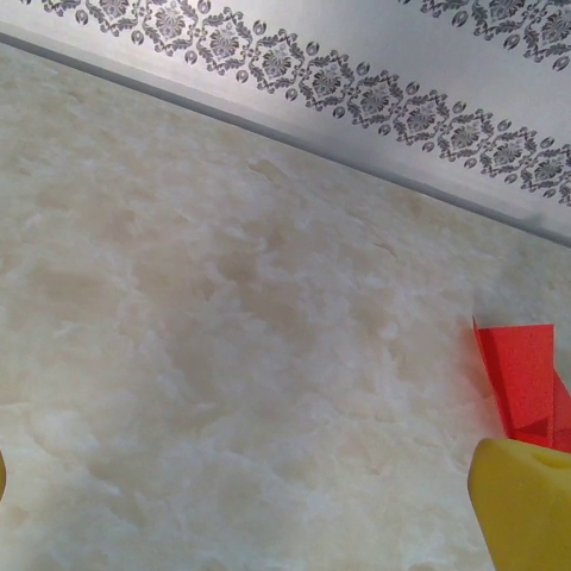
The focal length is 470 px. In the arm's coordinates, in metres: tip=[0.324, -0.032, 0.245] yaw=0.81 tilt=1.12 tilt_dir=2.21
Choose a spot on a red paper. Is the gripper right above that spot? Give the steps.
Red paper: pixel (540, 415)
Going straight down, the gripper lands at: (104, 569)
Error right in the picture ≈ 0.343 m
Error up in the picture ≈ 0.121 m
Picture right, in the arm's axes = (cos(yaw), sin(yaw)) = (cos(0.81), sin(0.81)) = (0.689, 0.724)
Picture up, in the arm's axes = (-sin(yaw), cos(yaw)) = (-0.724, 0.689)
Move = error right × picture right + error up × picture up = 0.343 × (0.689, 0.724) + 0.121 × (-0.724, 0.689) = (0.149, 0.332) m
Target = tip + move = (0.324, -0.032) + (0.149, 0.332) = (0.473, 0.300) m
Length of the move = √(0.149² + 0.332²) = 0.364 m
Lined up (within 0.02 m)? 0.364 ≥ 0.02, so no
